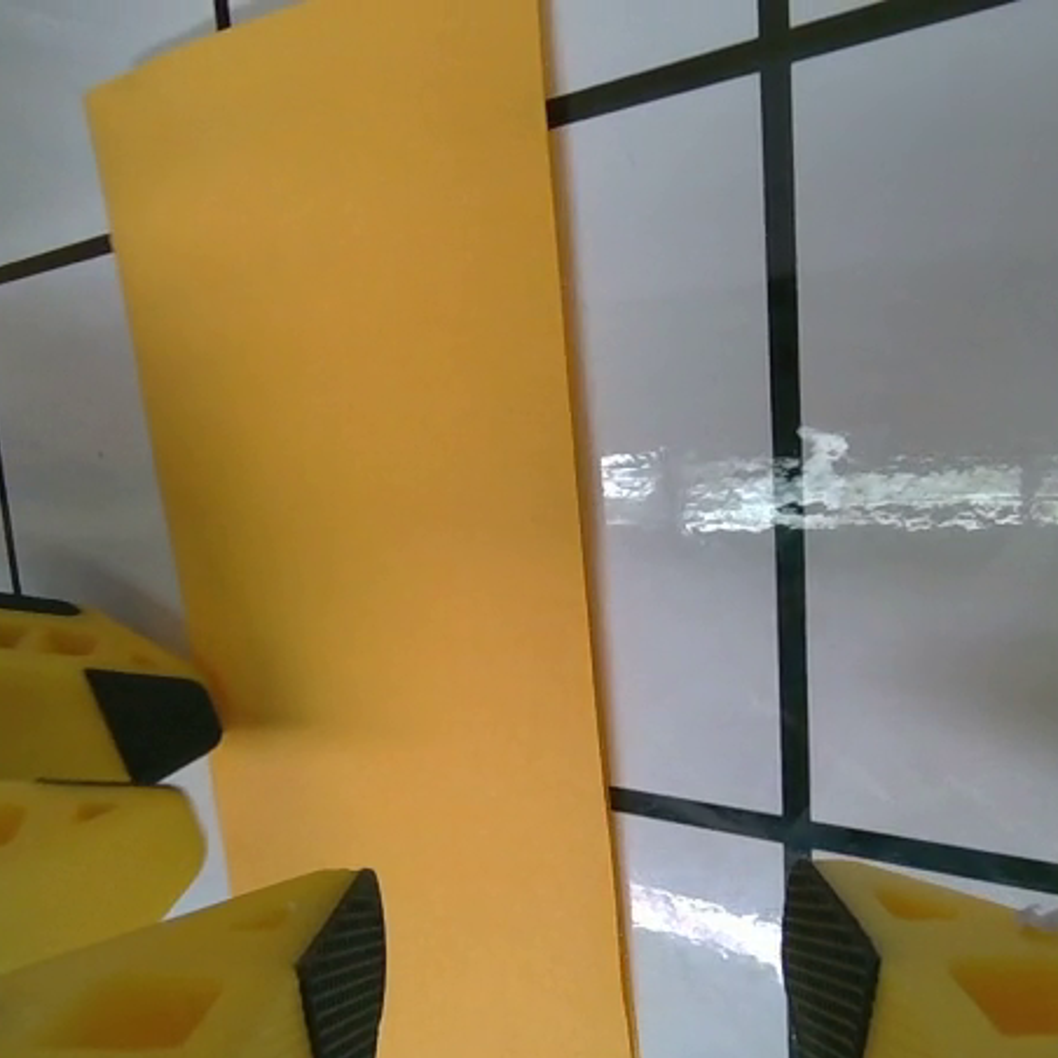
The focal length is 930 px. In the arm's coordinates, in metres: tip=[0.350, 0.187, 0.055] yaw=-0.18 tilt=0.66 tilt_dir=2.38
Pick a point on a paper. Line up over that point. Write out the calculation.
Paper: at (326, 169)
Going straight down, the gripper lands at: (750, 785)
Gap right in the picture ≈ -0.073 m
Gap up in the picture ≈ 0.094 m
Picture right, in the arm's axes = (cos(yaw), sin(yaw)) = (cos(-0.18), sin(-0.18)) = (0.984, -0.179)
Picture up, in the arm's axes = (-sin(yaw), cos(yaw)) = (0.179, 0.984)
Move = gap right * picture right + gap up * picture up = -0.073 * (0.984, -0.179) + 0.094 * (0.179, 0.984) = (-0.055, 0.106) m
Goal = tip + move = (0.350, 0.187) + (-0.055, 0.106) = (0.295, 0.293) m
Distance to move = sqrt((-0.055)^2 + 0.106^2) = 0.119 m
Already lined up (within 0.02 m)? 0.119 >= 0.02, so no
